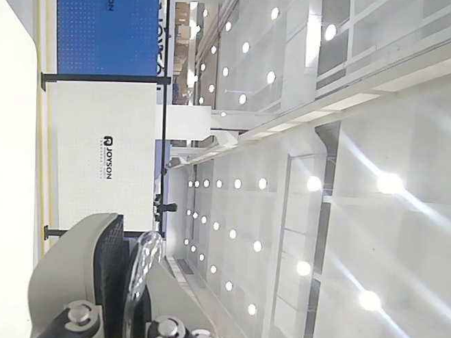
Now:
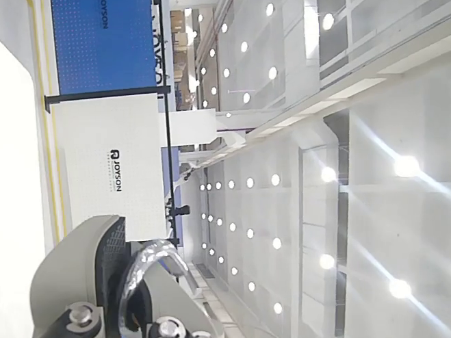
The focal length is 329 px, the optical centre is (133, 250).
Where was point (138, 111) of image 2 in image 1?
[135, 99]
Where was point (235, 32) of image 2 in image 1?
[238, 31]
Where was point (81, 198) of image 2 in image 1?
[70, 183]
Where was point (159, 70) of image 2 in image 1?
[159, 60]
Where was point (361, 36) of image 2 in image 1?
[361, 51]
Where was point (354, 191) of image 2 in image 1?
[337, 202]
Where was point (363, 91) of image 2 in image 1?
[357, 105]
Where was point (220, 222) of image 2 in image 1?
[204, 219]
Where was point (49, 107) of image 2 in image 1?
[45, 85]
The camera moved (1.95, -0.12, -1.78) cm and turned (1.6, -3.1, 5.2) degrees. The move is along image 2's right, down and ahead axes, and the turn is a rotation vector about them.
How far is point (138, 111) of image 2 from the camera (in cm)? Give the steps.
In image 1: (135, 99)
Lens distortion: small
Without the rotation = (135, 99) rotated by (-1.6, 3.1, -5.2) degrees = (140, 110)
Shift in x = 140 − 138 = 2 px, too small to triangulate
Depth ≈ 310.5 cm
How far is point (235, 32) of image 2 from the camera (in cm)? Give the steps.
In image 1: (238, 31)
Lens distortion: too large to triangulate
Depth ≈ 1014.0 cm
